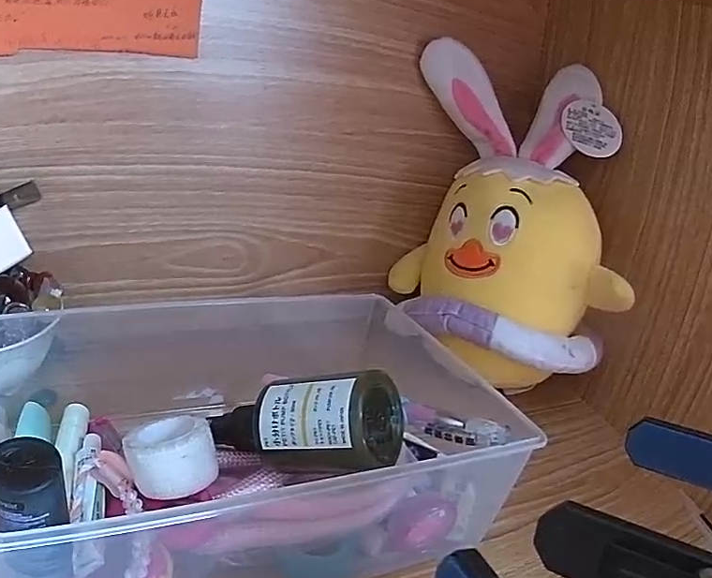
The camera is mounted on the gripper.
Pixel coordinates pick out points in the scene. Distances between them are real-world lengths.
Tell me how far it is between point [153, 410] and point [522, 301].
26 centimetres
Camera-to-point [290, 308] range?
35 centimetres
Which one is closer to the lens, point [193, 478] or point [137, 11], in this image?
point [193, 478]
Is point [154, 274] farther from the camera than point [153, 410]?
yes
